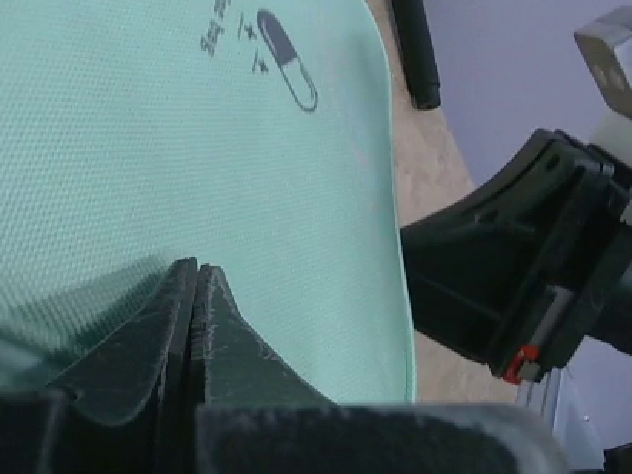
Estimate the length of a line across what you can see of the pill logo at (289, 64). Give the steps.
Actual size ~ 4.5 cm
Edge pixels: (262, 9), (313, 111)
Apparent size = sqrt((313 - 262)**2 + (111 - 9)**2) = 114 px
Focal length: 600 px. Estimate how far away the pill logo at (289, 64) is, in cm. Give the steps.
Depth = focal length * actual size / apparent size = 600 * 4.5 / 114 = 23.7 cm
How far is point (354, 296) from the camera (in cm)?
22.0
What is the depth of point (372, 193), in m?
0.257
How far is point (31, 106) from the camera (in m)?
0.137
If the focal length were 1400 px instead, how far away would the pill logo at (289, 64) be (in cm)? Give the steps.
Depth = focal length * actual size / apparent size = 1400 * 4.5 / 114 = 55.3 cm
